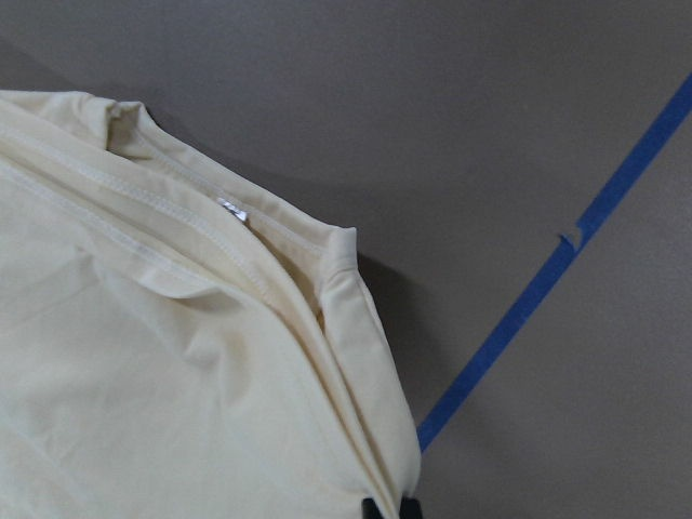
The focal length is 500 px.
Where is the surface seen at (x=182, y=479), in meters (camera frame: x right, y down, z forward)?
(-0.078, 0.105, 0.237)

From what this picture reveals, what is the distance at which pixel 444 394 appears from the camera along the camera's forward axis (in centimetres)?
27.2

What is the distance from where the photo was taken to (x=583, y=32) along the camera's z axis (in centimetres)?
23.3

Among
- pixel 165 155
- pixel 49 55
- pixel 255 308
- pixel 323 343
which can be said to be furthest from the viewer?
pixel 49 55

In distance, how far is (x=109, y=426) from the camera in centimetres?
23.2

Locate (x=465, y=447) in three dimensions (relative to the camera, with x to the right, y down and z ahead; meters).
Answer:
(0.065, 0.104, 0.274)

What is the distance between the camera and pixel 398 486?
0.157m

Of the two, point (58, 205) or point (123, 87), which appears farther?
point (123, 87)

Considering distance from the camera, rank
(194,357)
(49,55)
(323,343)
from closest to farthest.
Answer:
(323,343)
(194,357)
(49,55)

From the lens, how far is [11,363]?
24.1 centimetres

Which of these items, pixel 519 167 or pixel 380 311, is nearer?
pixel 519 167

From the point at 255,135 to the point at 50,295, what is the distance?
0.436 ft

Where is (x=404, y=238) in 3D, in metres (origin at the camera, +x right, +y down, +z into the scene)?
(0.030, -0.010, 0.264)

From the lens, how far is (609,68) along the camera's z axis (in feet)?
0.765

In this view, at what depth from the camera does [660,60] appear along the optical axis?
228 mm

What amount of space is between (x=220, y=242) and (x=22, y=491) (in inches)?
6.19

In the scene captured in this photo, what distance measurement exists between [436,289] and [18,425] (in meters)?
0.216

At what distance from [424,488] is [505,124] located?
0.202 m

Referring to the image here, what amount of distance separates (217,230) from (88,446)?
0.387 ft

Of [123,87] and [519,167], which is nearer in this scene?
[519,167]

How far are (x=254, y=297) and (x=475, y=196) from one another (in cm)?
12.2

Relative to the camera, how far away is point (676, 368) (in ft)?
0.809

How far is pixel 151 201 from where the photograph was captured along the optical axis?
0.239m
